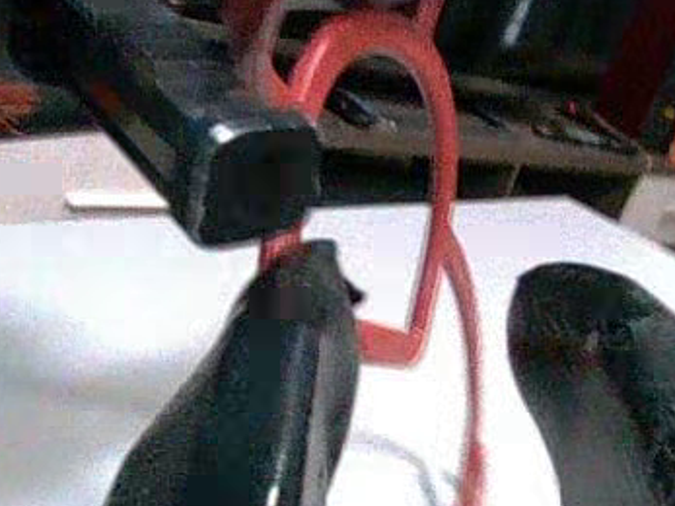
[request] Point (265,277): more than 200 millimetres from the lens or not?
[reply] nope
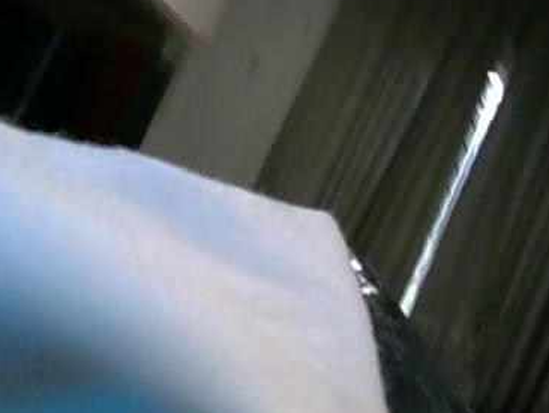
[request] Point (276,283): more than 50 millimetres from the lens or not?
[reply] yep
